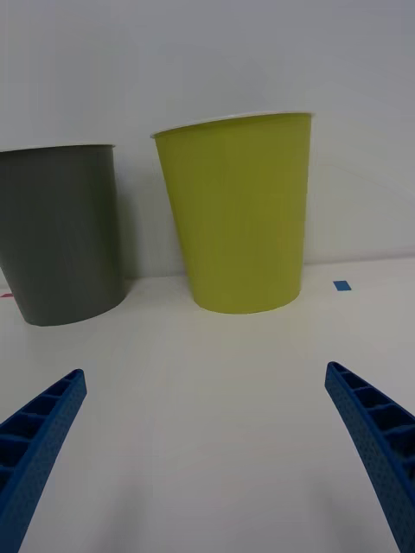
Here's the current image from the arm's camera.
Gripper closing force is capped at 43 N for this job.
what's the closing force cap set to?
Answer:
The closing force is capped at 43 N.
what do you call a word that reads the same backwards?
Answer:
a palindrome
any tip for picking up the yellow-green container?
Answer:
Pinch the rim wall gently.
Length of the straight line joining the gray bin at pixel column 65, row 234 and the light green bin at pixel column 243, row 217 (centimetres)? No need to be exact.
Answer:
23 cm
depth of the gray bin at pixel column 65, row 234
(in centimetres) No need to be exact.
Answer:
43 cm
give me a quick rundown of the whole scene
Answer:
Two tapered bins stand on a white surface against a pale wall, a dark gray one on the left and a yellow-green one to its right. A small blue mark is on the surface to the right, with a bit of red at the left edge. Two blue gripper fingers come in from the lower corners.
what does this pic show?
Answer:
A view between two blue gripper fingers of a dark gray bin and a yellow-green bin on a white surface.
